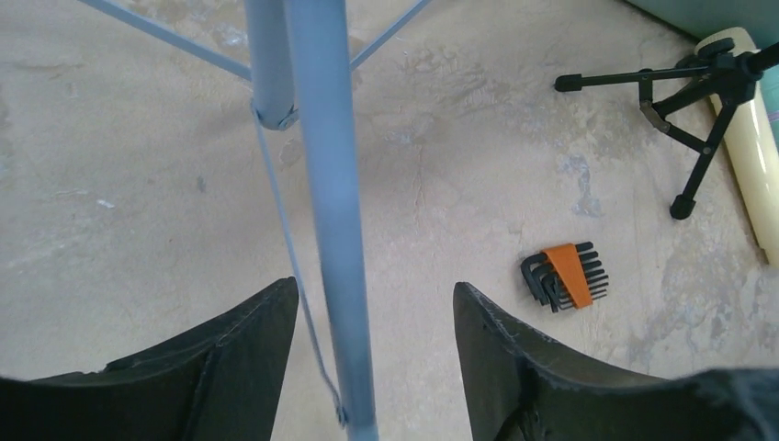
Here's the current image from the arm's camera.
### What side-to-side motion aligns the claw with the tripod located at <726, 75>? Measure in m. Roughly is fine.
Right 0.25m

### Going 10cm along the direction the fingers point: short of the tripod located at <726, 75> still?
Yes

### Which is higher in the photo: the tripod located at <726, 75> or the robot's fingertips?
The tripod located at <726, 75>

